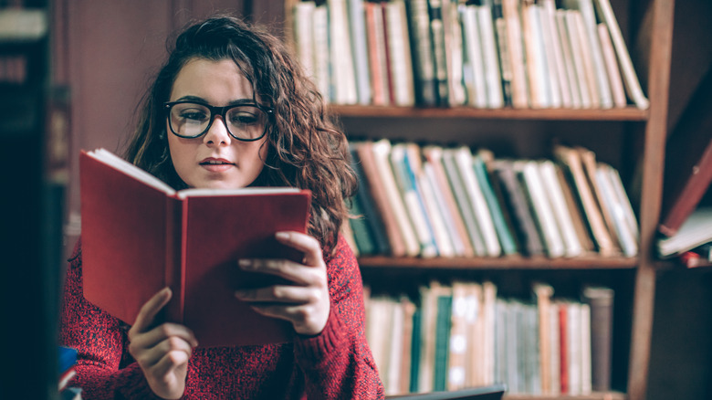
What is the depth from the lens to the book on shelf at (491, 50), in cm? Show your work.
Edge pixels: (484, 5), (496, 108)
Real size parallel to the image plane: about 27.5 cm
Apparent size = sqrt((496 - 484)^2 + (108 - 5)^2) = 104 px
Focal length: about 510 px
Depth = focal length * real size / apparent size = 510 * 27.5 / 104 = 134.9 cm
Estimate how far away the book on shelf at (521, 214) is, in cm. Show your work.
Edge pixels: (501, 160), (538, 256)
Real size parallel to the image plane: about 27.9 cm
Apparent size = sqrt((538 - 501)^2 + (256 - 160)^2) = 103 px
Depth = focal length * real size / apparent size = 510 * 27.9 / 103 = 138.1 cm
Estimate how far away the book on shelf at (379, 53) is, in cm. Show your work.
Edge pixels: (372, 2), (381, 105)
Real size parallel to the image plane: about 27.2 cm
Apparent size = sqrt((381 - 372)^2 + (105 - 2)^2) = 103 px
Depth = focal length * real size / apparent size = 510 * 27.2 / 103 = 134.7 cm
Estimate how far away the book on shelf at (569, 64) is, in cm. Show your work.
Edge pixels: (559, 10), (578, 107)
Real size parallel to the image plane: about 26.9 cm
Apparent size = sqrt((578 - 559)^2 + (107 - 10)^2) = 99 px
Depth = focal length * real size / apparent size = 510 * 26.9 / 99 = 138.6 cm
